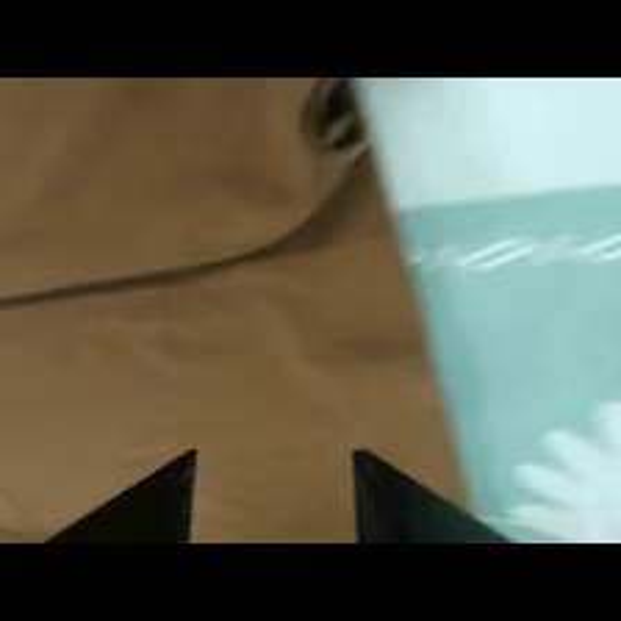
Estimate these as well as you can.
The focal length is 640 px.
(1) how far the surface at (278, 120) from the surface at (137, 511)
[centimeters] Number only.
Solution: 14.8
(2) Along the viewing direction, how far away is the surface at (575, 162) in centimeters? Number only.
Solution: 19.9
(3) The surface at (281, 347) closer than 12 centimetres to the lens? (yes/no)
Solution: No
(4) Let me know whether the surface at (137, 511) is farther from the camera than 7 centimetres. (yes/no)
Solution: Yes
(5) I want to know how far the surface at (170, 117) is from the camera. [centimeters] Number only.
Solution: 24.5
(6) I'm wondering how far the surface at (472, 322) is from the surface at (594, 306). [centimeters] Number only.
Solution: 4.1
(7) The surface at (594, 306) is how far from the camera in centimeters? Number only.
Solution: 21.8
